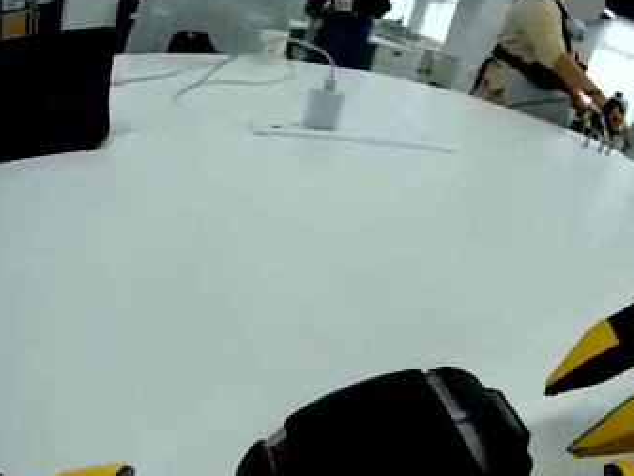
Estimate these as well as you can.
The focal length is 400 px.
Prompt: what is distance of the spot at pixel [307, 410] to the camera
[a] 6.9 inches
[b] 3.5 inches
[c] 13.9 inches
Response: b

Prompt: If you measured straight from the spot at pixel [547, 58] to the spot at pixel [438, 261] with a ruler, what would you get?
[a] 29.0 inches
[b] 89.8 inches
[c] 51.0 inches
[d] 157.9 inches
Response: c

Prompt: Could you estimate how far the spot at pixel [577, 313] is from the camera?
[a] 20.8 inches
[b] 11.1 inches
Response: b

Prompt: Straight-line distance, the spot at pixel [577, 313] to the spot at pixel [267, 92]?
[a] 44.1 inches
[b] 22.3 inches
Response: b

Prompt: which one closer to camera, the spot at pixel [547, 58] or the spot at pixel [593, 257]?
[a] the spot at pixel [547, 58]
[b] the spot at pixel [593, 257]
Response: b

Prompt: how far away is the spot at pixel [593, 257] from the spot at pixel [235, 238]
[a] 9.3 inches
[b] 15.3 inches
Response: b

Prompt: Give me the depth of the spot at pixel [438, 261].
[a] 22.5 inches
[b] 12.0 inches
Response: b

